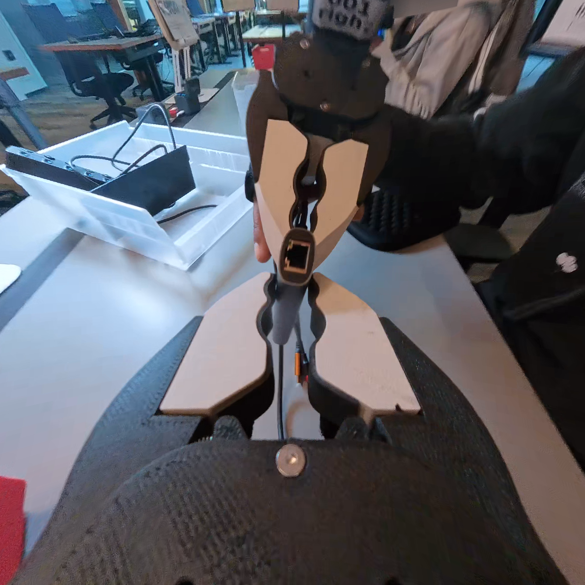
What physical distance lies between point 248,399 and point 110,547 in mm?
35

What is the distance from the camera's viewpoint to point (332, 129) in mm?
162

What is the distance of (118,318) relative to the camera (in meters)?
0.292

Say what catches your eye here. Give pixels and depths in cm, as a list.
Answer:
- slim grey hub (286,313): 12.3 cm
- grey table (95,316): 29.5 cm
- white tray (196,240): 31.9 cm

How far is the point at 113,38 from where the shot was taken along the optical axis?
247.6 cm

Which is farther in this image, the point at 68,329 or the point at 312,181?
the point at 68,329

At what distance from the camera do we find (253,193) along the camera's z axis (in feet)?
0.608

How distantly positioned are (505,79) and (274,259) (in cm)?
98.3

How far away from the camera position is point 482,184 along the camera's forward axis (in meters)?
0.342

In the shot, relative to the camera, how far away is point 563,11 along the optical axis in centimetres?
42.3

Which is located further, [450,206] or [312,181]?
[450,206]

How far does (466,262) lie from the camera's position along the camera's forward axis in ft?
1.367

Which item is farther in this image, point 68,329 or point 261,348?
point 68,329

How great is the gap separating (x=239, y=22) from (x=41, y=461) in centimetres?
260.2

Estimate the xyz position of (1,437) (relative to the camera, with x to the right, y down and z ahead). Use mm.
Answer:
(-255, 126, 214)

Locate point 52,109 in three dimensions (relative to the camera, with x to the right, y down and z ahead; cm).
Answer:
(-352.7, -268.5, 360.8)

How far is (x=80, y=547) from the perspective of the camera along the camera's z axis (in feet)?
0.128

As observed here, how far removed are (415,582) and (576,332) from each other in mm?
276
